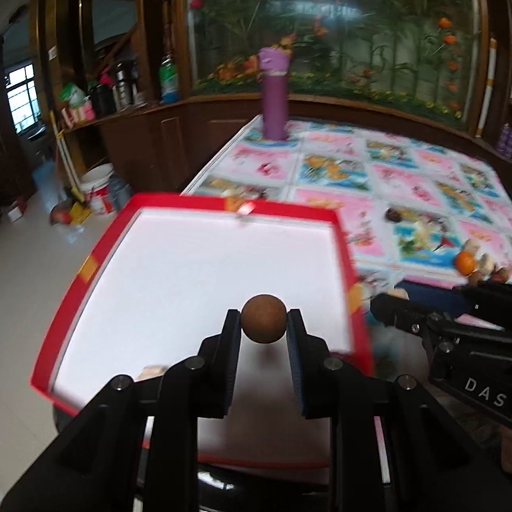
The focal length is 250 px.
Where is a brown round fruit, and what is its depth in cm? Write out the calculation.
Position in the image: (263, 318)
Endpoints: (262, 343), (264, 294)
Size in the image = sqrt((264 - 262)^2 + (343 - 294)^2) = 49 px
Real size: about 2.3 cm
Distance from the camera = focal length * real size / size in the image = 250 * 2.3 / 49 = 11.7 cm
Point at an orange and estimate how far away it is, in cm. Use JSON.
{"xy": [465, 262], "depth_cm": 22.8}
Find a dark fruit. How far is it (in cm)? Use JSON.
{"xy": [393, 214], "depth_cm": 30.2}
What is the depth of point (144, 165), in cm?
137.1
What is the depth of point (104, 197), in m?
1.475
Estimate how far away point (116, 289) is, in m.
0.215
